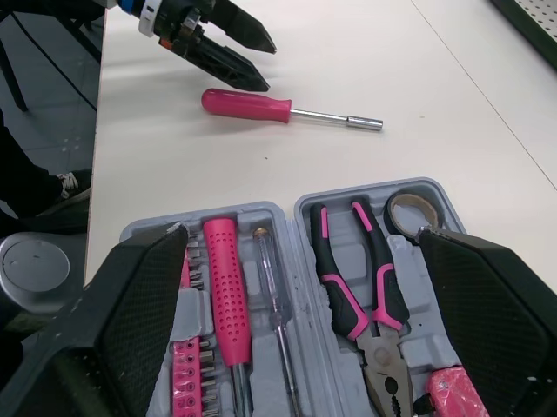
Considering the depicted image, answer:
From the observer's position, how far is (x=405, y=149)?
1.006ft

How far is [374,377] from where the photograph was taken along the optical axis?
19.4cm

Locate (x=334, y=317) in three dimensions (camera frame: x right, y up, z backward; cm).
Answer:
(3.4, -6.7, -21.2)

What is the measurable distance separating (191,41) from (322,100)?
13.5 centimetres

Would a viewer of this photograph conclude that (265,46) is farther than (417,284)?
Yes

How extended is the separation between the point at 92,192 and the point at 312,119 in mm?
206

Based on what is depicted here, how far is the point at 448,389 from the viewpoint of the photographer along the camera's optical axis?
0.617 feet

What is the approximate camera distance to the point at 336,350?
201 millimetres

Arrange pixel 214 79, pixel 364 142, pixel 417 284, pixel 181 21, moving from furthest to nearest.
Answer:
pixel 214 79 > pixel 364 142 > pixel 181 21 > pixel 417 284

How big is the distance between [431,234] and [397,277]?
139mm

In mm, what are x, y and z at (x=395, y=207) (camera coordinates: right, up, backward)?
(89, 2, -260)

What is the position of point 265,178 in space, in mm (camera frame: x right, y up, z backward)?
(-12, 27, -289)

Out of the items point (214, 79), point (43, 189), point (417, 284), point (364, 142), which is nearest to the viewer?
point (417, 284)

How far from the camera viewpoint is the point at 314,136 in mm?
315

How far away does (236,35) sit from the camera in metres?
0.327

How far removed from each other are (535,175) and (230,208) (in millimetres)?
266

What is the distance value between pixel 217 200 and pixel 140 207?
0.204 feet

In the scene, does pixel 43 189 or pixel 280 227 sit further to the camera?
pixel 43 189

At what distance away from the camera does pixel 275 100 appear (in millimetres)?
317

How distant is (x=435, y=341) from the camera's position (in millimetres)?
205

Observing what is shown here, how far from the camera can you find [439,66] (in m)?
0.371

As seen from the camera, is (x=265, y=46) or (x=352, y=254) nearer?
(x=352, y=254)

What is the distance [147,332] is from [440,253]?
75 mm
